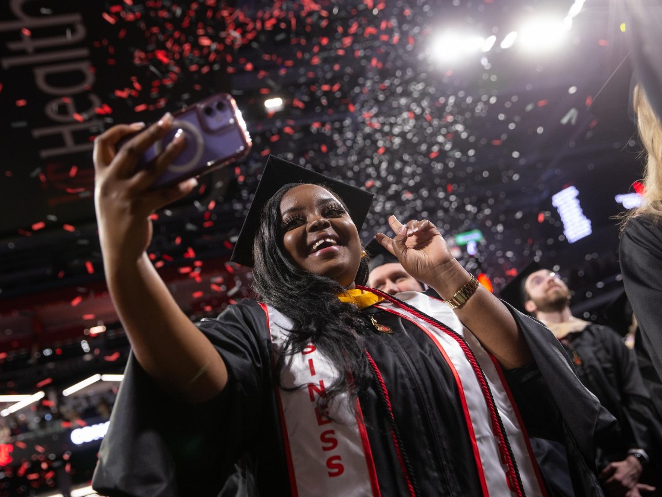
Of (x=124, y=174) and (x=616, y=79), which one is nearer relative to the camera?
(x=124, y=174)

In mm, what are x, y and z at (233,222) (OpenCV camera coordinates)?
(-2178, -569, 10329)

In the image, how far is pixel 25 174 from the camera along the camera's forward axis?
2.63 meters

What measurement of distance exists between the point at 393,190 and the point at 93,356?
8662 mm

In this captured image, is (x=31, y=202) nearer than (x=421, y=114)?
Yes

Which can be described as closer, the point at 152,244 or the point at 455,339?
the point at 455,339

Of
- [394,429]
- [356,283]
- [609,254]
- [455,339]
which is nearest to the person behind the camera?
[394,429]

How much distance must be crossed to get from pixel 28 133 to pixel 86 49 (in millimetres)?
571

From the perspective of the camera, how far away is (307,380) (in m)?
1.12

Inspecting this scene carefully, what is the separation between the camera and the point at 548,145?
12.2m

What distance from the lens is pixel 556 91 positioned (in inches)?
403

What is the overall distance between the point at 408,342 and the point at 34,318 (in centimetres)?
1065

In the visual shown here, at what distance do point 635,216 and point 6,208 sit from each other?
308cm

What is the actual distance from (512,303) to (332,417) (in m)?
3.15

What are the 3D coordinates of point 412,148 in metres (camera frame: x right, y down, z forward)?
(1.66, -2.03, 9.51)

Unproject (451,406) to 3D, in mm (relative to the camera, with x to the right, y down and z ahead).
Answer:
(303, 397, 1180)

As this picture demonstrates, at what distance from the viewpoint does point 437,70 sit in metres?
7.60

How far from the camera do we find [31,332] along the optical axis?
9.98m

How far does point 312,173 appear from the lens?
5.58 feet

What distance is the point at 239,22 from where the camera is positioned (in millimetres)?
5652

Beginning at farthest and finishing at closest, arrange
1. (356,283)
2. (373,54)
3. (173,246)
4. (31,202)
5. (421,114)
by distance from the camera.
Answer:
(173,246) → (421,114) → (373,54) → (31,202) → (356,283)

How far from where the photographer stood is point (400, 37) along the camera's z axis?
22.6 feet

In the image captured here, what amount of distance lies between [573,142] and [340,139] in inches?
271
